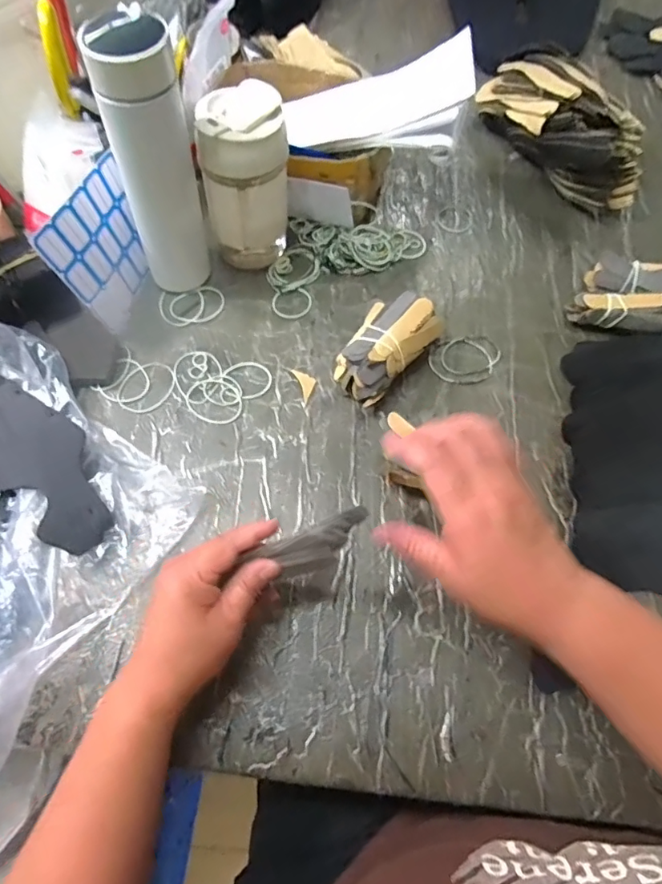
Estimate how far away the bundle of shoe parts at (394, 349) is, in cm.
48.2
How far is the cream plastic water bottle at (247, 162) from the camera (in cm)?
49.7
